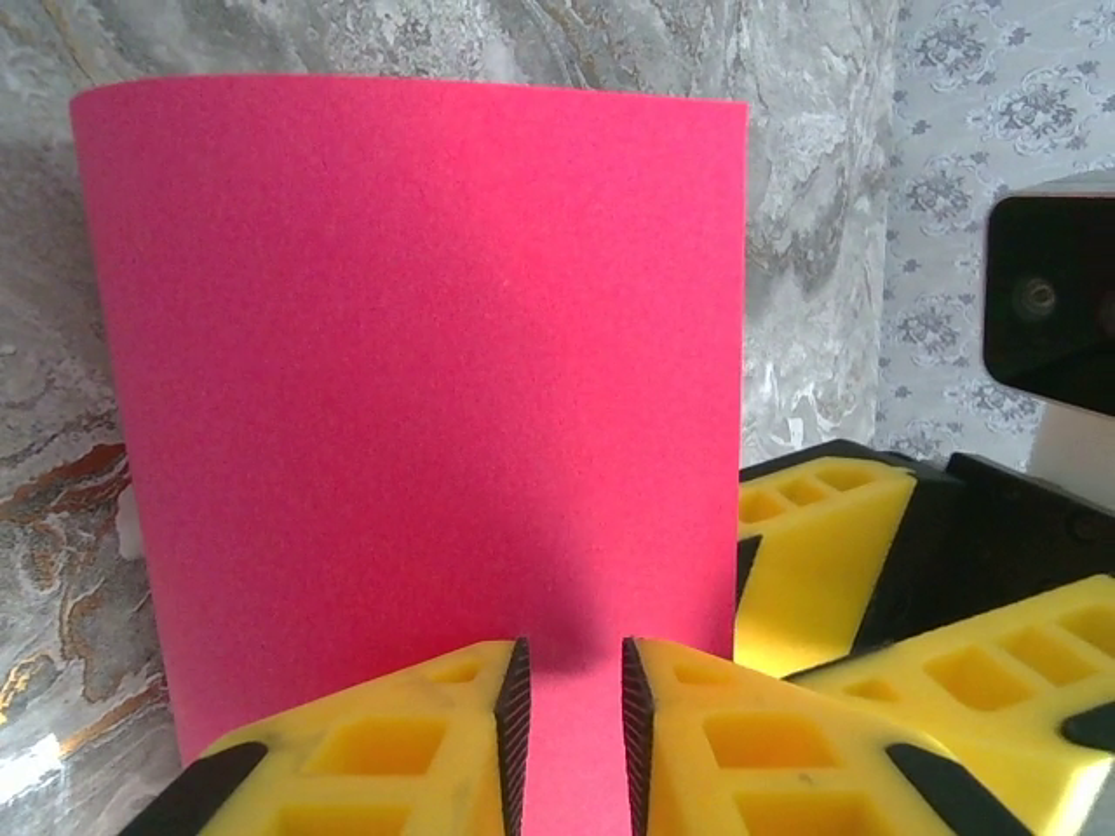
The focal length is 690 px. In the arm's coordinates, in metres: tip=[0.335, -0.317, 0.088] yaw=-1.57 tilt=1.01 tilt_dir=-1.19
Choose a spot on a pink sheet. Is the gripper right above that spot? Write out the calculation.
Pink sheet: pixel (424, 321)
Where the gripper would land: (548, 666)
Gap right in the picture ≈ -0.014 m
Gap up in the picture ≈ 0.048 m
Picture right, in the arm's axes = (cos(yaw), sin(yaw)) = (cos(-1.57), sin(-1.57)) = (0.001, -1.000)
Picture up, in the arm's axes = (-sin(yaw), cos(yaw)) = (1.000, 0.001)
Move = gap right × picture right + gap up × picture up = -0.014 × (0.001, -1.000) + 0.048 × (1.000, 0.001) = (0.048, 0.014) m
Goal = tip + move = (0.335, -0.317) + (0.048, 0.014) = (0.383, -0.303) m
Distance to move = √(0.048² + 0.014²) = 0.050 m
Lined up (within 0.02 m)? 0.050 ≥ 0.02, so no
